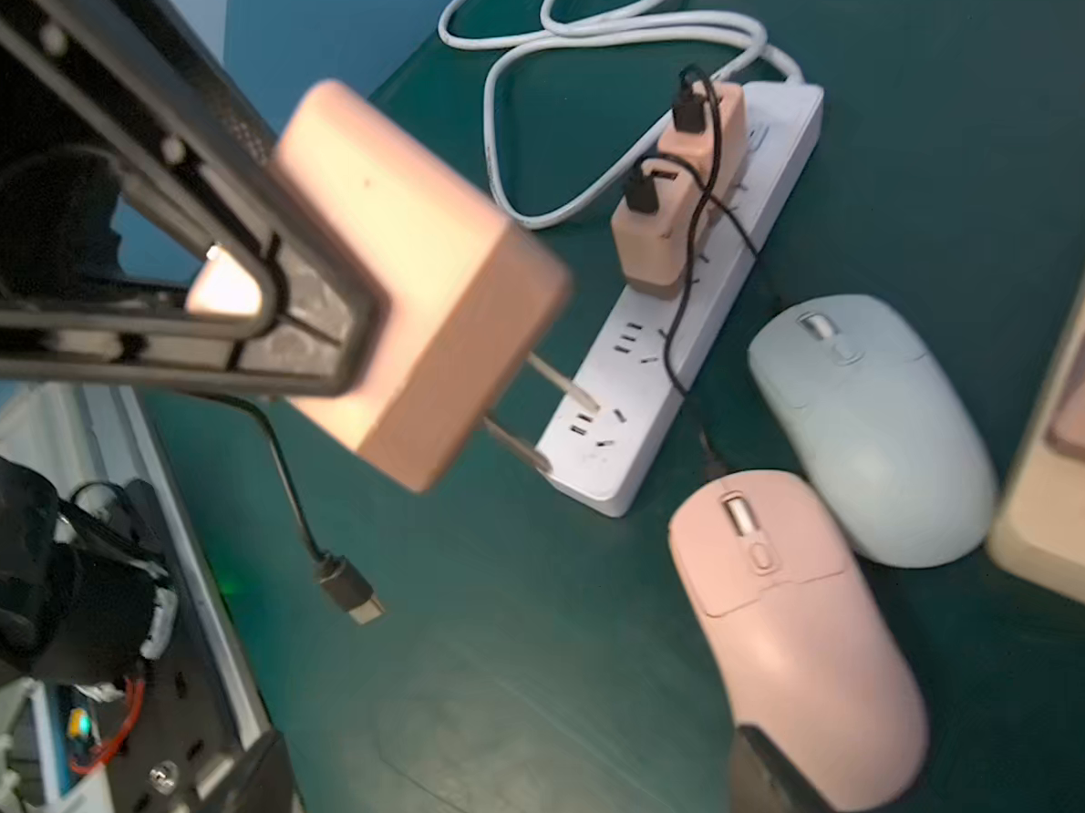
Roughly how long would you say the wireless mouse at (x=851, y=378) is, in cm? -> about 10.9 centimetres
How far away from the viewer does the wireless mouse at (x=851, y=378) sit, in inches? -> about 9.6 inches
